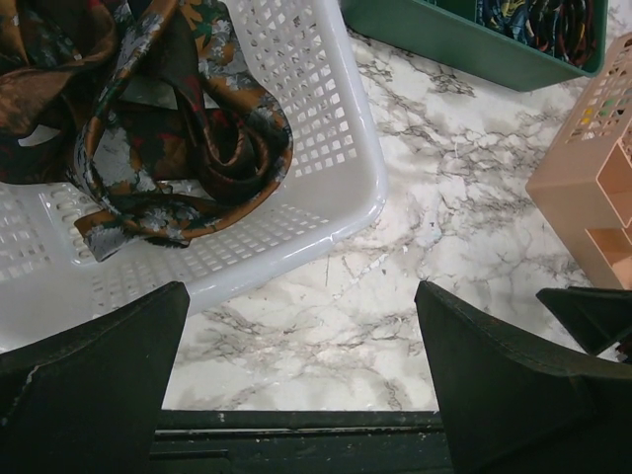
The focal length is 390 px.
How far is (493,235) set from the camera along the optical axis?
1.578ft

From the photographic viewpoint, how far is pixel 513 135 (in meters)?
0.495

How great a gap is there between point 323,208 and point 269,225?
44 mm

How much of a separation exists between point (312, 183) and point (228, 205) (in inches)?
3.10

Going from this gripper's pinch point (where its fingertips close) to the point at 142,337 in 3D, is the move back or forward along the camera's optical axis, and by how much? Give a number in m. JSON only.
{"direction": "back", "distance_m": 0.037}

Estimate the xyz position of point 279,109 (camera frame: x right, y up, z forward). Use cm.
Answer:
(-3.1, 10.4, 30.4)

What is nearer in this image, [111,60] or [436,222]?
[111,60]

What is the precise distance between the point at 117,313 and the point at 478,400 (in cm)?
9.9

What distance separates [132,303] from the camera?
0.118m

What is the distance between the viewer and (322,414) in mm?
385

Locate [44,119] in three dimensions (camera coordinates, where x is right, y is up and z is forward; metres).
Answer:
(-0.189, 0.084, 0.263)

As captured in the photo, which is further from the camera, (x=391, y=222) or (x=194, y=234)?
(x=391, y=222)

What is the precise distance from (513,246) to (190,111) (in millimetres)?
425

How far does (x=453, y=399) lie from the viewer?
11.1 centimetres

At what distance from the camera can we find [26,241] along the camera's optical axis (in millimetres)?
269

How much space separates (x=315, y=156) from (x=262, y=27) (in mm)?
111

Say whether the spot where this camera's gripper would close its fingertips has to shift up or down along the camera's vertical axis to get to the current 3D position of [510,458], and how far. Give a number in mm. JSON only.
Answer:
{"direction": "down", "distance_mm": 26}

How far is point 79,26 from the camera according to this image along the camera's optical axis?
0.264 meters

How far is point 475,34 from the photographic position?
0.362 meters

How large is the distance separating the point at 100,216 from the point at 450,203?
35.8 cm

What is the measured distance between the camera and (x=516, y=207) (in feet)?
1.637

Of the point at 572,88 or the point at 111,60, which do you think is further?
the point at 572,88

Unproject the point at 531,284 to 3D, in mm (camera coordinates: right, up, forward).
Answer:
(284, -58, 513)

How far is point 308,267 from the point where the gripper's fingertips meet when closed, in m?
0.226

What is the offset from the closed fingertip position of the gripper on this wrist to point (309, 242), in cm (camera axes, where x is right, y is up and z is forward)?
(0.0, 1.8, 11.1)

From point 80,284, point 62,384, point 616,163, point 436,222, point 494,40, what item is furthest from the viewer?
point 616,163

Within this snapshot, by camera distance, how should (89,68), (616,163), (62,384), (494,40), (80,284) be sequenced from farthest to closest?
(616,163) → (494,40) → (80,284) → (89,68) → (62,384)
